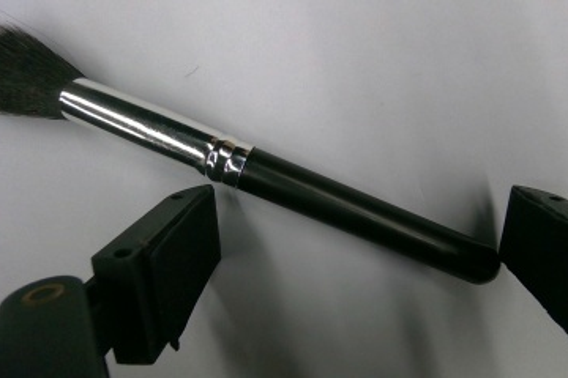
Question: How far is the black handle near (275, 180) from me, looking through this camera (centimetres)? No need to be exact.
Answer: 9 cm

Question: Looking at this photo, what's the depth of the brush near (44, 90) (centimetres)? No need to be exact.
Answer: 8 cm

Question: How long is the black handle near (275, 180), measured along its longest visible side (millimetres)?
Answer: 70 mm

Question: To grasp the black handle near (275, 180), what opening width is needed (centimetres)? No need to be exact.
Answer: 1 cm

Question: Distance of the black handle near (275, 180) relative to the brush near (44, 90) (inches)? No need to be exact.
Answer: 2 in

